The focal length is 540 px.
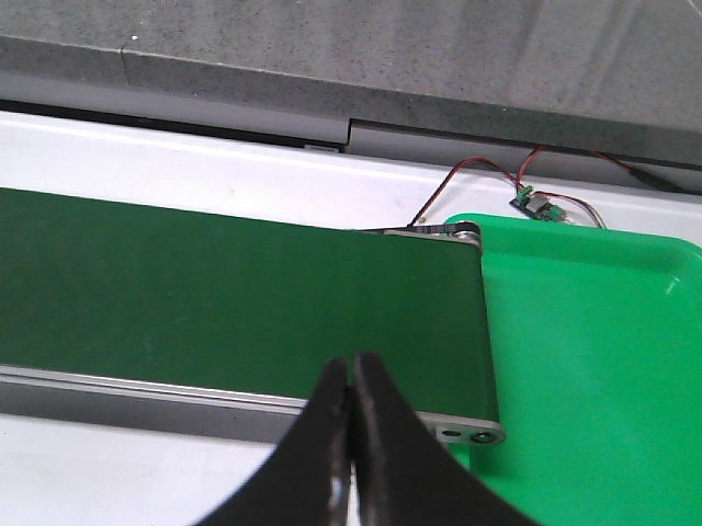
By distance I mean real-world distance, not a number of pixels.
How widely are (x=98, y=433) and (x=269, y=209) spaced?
0.245 metres

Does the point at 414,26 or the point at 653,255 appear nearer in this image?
the point at 653,255

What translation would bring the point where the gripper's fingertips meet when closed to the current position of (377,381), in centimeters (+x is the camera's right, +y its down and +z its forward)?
(0.3, -0.8, -1.9)

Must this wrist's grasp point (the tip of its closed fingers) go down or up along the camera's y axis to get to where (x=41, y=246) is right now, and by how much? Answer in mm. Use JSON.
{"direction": "up", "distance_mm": 35}

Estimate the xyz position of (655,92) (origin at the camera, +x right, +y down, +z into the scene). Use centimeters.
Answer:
(32.1, -16.5, 56.8)

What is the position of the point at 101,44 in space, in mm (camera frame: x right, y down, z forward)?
(-235, -197, 520)

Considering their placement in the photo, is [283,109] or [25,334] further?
[283,109]

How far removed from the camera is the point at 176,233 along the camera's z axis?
40.3 cm

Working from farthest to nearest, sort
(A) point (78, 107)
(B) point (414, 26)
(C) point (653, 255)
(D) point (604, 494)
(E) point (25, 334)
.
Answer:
(B) point (414, 26) > (A) point (78, 107) > (C) point (653, 255) > (D) point (604, 494) > (E) point (25, 334)

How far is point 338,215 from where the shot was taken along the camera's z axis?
53.0cm

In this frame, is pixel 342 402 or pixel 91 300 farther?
pixel 91 300

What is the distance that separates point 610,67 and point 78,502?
63.3cm

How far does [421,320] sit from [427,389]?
52 millimetres

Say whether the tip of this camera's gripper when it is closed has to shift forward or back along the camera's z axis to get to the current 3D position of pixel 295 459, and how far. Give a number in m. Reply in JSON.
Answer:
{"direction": "back", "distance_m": 0.042}

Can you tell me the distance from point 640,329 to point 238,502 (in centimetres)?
48.6

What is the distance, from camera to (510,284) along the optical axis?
0.491 meters

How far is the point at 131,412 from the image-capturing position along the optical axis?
1.151ft

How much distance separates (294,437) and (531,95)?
0.531 meters

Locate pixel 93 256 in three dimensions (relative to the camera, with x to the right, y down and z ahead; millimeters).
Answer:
(-178, 5, 381)

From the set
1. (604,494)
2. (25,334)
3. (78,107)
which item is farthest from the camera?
(78,107)

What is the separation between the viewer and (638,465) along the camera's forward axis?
0.385m

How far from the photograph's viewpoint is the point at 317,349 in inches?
13.87

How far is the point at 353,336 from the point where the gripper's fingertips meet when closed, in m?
0.246

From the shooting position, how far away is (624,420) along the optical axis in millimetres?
408

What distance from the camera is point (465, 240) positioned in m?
0.428

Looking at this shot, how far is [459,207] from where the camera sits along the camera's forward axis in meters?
0.555

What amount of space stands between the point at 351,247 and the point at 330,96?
19.2cm
